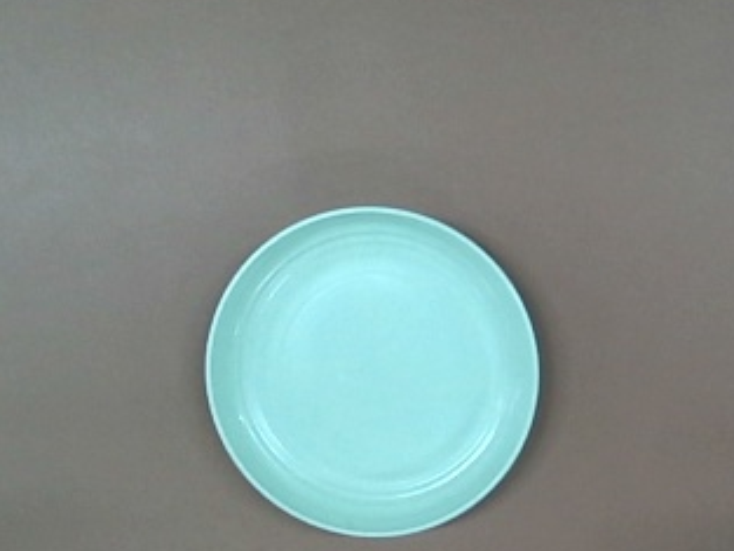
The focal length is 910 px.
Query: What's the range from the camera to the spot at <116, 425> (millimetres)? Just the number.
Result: 593
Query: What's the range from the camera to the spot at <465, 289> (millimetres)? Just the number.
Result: 546
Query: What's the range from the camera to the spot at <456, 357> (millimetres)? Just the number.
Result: 552
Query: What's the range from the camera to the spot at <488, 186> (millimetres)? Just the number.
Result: 552
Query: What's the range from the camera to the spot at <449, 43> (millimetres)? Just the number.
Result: 552
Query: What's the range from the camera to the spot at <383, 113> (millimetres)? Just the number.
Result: 559
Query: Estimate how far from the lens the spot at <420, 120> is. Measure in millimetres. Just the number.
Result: 556
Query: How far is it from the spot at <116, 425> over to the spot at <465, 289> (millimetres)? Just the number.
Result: 239
